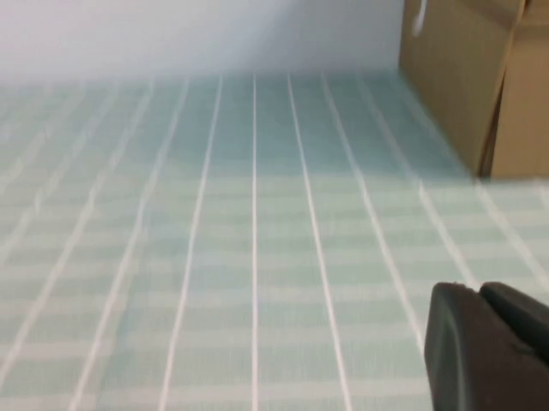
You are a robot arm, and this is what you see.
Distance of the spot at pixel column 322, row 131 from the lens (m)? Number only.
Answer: 0.530
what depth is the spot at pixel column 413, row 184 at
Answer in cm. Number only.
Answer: 43.6
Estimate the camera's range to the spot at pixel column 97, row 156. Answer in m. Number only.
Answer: 0.501
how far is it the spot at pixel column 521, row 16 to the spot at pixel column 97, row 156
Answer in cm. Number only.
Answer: 37.6
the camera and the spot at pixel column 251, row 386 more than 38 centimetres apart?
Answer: No
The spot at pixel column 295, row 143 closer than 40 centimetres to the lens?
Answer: No
